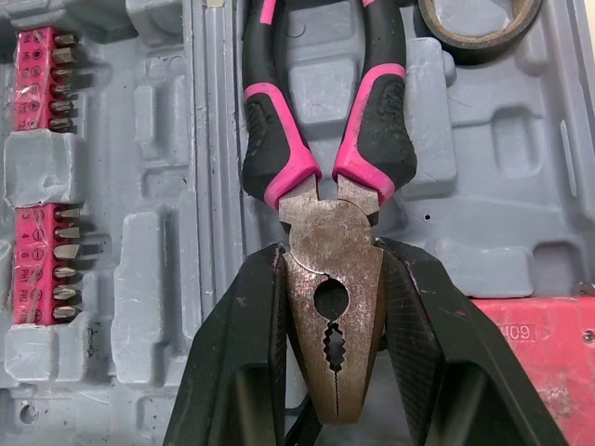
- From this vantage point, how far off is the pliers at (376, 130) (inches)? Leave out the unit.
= 4.1
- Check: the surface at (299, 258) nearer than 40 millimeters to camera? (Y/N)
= N
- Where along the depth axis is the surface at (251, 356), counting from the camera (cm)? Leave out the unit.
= 5.9
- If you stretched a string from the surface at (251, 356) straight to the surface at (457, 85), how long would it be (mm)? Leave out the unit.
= 119
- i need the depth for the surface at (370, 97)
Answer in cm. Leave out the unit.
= 11.0
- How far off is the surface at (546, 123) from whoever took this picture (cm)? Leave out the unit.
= 12.2
